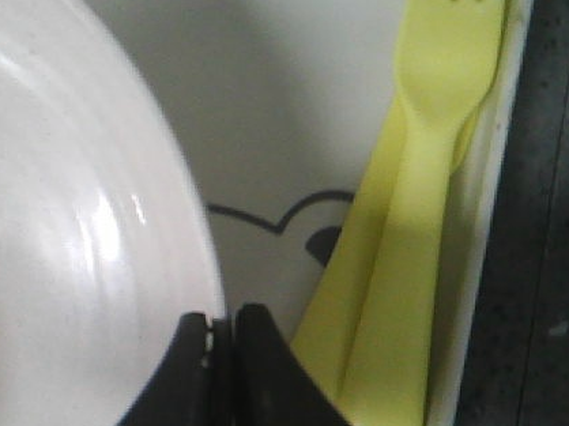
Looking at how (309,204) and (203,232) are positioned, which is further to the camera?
(309,204)

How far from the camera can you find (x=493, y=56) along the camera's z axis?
6.85 inches

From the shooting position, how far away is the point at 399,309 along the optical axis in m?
0.174

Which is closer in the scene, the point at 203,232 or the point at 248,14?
the point at 203,232

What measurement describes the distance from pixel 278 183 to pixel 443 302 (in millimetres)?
55

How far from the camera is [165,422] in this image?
7.9cm

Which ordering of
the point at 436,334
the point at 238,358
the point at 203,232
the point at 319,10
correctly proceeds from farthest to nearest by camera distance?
the point at 319,10, the point at 436,334, the point at 203,232, the point at 238,358

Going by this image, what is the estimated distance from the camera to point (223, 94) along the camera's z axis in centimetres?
19.8

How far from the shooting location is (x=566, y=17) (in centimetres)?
18.5

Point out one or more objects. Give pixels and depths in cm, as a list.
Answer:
- yellow fork (430, 193): 17.3 cm

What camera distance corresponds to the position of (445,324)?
0.568ft

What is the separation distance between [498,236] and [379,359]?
46 mm

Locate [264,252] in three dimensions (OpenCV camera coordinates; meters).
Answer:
(-0.006, 0.011, 0.192)

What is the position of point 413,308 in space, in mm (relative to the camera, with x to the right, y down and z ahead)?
(32, 24, 173)

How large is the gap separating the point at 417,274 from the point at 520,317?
31 millimetres

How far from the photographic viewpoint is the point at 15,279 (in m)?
0.150

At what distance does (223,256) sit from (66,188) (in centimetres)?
6.2

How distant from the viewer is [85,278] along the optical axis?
0.146m
